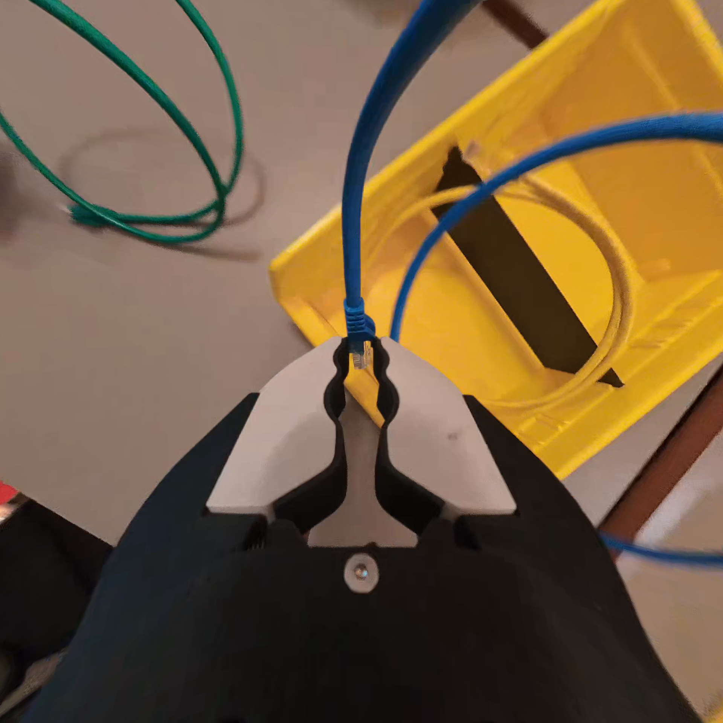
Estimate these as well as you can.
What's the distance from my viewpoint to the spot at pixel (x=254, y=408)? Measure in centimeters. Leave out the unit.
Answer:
8.9
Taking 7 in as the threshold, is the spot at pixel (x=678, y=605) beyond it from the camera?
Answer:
yes
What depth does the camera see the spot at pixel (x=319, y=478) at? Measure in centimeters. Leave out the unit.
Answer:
6.9
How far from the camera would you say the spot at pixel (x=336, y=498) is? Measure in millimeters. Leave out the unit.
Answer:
75
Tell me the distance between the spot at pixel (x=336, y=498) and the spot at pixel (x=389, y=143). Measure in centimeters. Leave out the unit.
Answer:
29.8
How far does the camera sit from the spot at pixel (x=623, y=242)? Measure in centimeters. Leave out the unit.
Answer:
28.0
